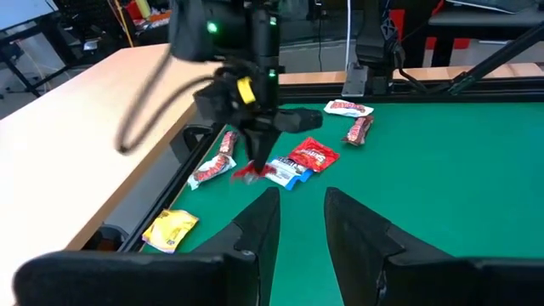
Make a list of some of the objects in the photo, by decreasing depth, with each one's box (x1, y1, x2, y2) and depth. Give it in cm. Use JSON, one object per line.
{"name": "white red candy wrapper", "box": [187, 154, 236, 190], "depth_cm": 53.7}
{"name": "white red candy wrapper", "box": [265, 156, 314, 190], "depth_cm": 50.2}
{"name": "yellow candy bag", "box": [142, 210, 198, 253], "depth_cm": 44.3}

